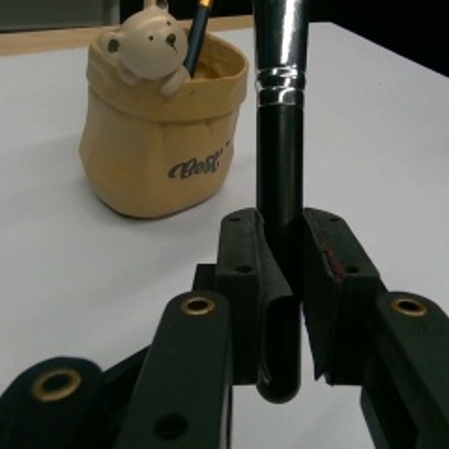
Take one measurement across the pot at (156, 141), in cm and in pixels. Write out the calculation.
Physical span ~ 7.2 cm
Opposite edges: (89, 103), (236, 118)
Span in the image = sqrt((236 - 89)**2 + (118 - 103)**2) = 148 px
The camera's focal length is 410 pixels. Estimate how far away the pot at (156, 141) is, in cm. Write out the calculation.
Distance = focal length * physical span / span in the image = 410 * 7.2 / 148 = 19.9 cm
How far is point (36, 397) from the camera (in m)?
0.05
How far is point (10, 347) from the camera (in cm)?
15.4
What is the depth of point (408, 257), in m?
0.24
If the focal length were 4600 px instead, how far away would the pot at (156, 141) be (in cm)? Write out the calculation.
Distance = focal length * physical span / span in the image = 4600 * 7.2 / 148 = 223.8 cm
